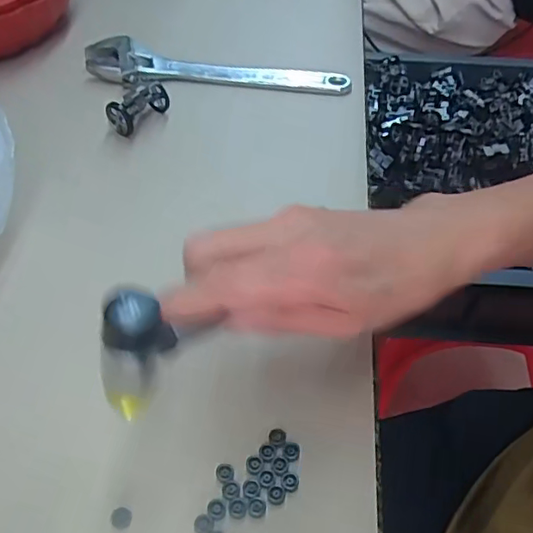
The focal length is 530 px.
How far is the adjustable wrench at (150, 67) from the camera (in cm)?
48.7
